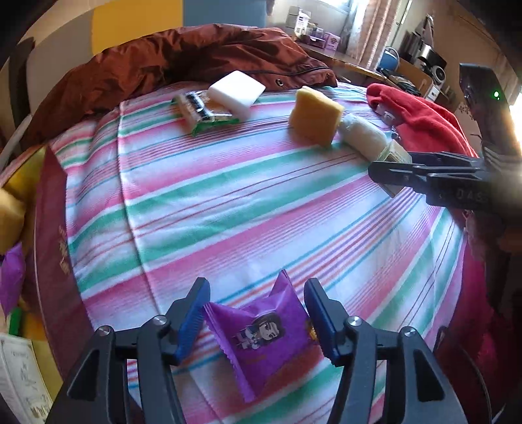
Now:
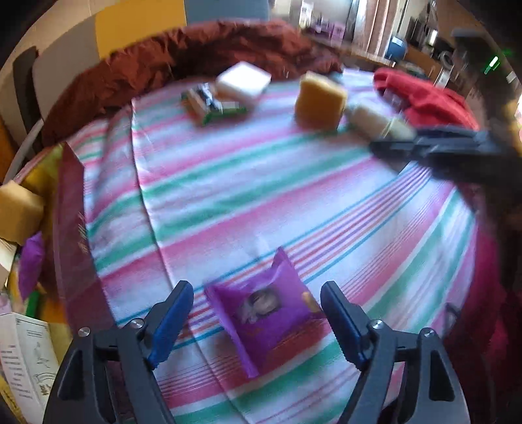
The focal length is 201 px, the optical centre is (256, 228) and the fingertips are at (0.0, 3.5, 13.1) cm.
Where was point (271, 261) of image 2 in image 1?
[266, 288]
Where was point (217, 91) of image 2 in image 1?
[209, 99]
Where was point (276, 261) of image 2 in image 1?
[277, 286]
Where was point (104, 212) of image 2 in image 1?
[86, 226]
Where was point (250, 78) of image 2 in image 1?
[243, 88]
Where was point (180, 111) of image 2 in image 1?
[169, 118]
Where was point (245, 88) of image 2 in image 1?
[238, 97]
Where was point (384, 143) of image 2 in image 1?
[381, 164]
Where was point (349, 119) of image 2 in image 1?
[344, 136]
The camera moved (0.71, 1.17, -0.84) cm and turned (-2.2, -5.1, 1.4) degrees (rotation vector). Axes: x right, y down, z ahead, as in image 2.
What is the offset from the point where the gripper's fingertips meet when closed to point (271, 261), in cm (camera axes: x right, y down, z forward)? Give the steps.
Match in image 1: (266, 288)
Lens distortion: small
Without the rotation = (266, 288) rotated by (2.2, 5.1, -1.4) degrees = (285, 280)
Shift in y = 280 − 261 = 19 px
Pixels from centre = 280 − 228 = 52 px
Depth = (focal length × move down − pixels from centre × move ahead) / shift = (201 × 1.17 − 52 × (-0.84)) / 19 = (235.17 − (-43.68)) / 19 = 278.85 / 19 = 14.7 cm
Right of the camera = (x − centre x) × depth / focal length = (271 − 256) × 14.7 / 201 = 1.1 cm
Down from the camera = (y − centre y) × depth / focal length = (261 − 228) × 14.7 / 201 = 2.4 cm
Offset = (right, down, depth) − fingertips = (1.1, 2.4, 14.7) − (0.0, 3.5, 13.1) = (1.1, -1.1, 1.6) cm
Is that point where the fingertips would close? no
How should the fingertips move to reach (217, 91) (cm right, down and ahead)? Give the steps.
Match in image 1: (209, 99)
Lens distortion: too large to triangulate
Depth ≈ 22.0 cm
Right of the camera ≈ -5.3 cm
Down from the camera ≈ -18.3 cm
Offset = (right, down, depth) − fingertips = (-5.3, -18.3, 22.0) − (0.0, 3.5, 13.1) = (-5.3, -21.8, 8.9) cm
Is that point where the fingertips would close? no
